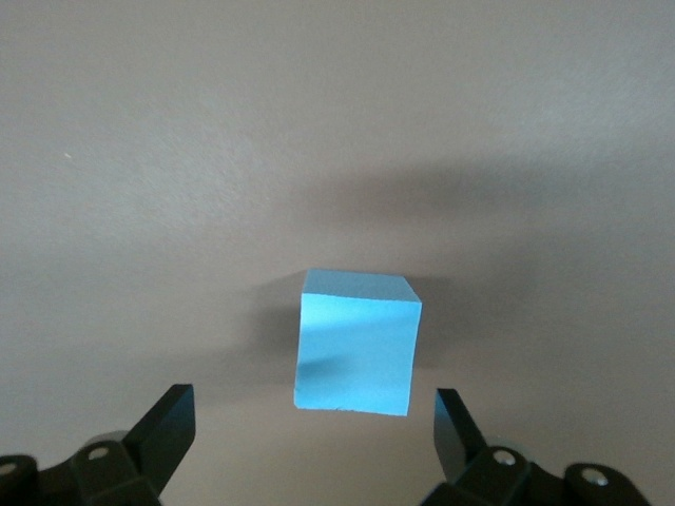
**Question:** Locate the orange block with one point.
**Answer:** Orange block not found.

